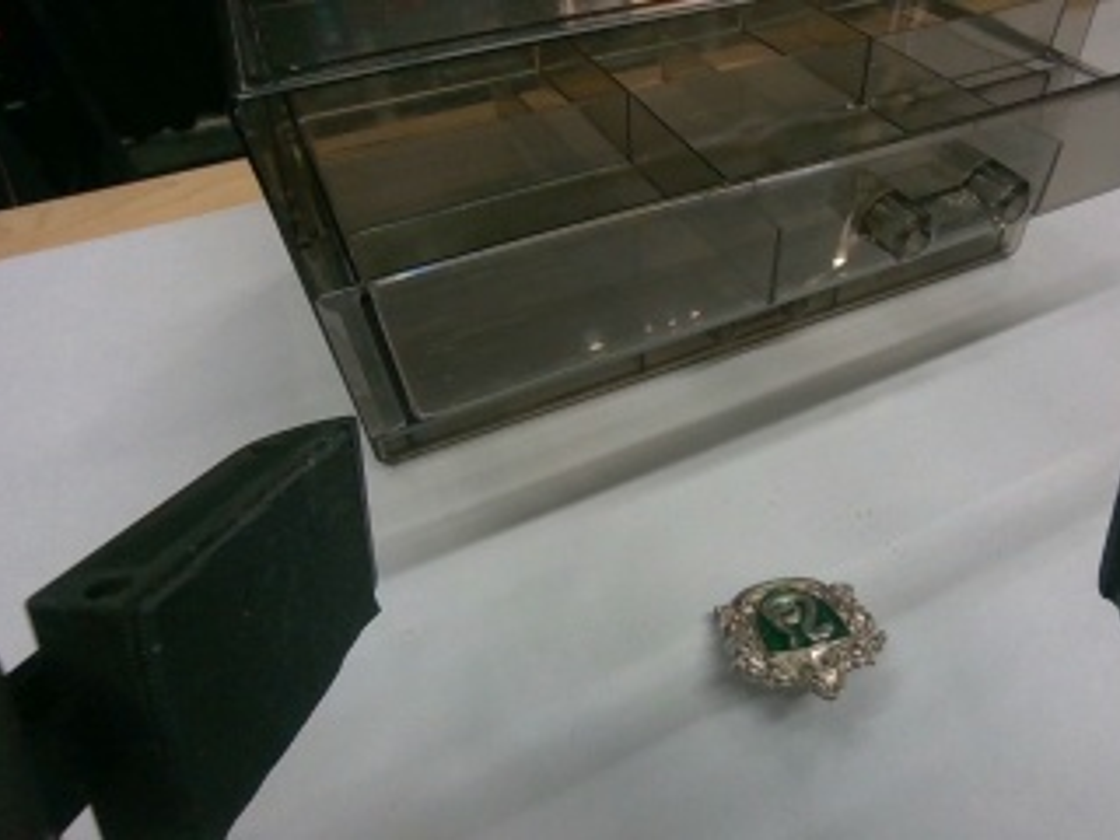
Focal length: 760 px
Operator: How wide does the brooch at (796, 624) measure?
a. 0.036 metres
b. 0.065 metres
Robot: a
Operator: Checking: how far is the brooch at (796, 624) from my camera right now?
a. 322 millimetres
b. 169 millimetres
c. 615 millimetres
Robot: b
